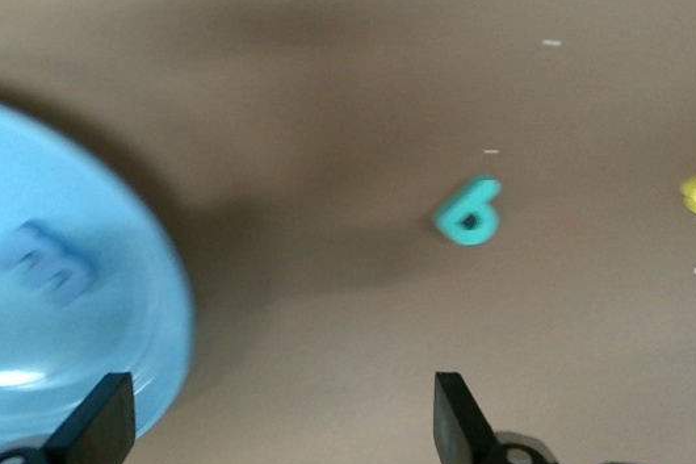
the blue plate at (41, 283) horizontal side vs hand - left
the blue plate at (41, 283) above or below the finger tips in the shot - above
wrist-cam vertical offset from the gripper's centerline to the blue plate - 18 millimeters up
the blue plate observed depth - 217 millimeters
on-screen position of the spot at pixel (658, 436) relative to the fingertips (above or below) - below
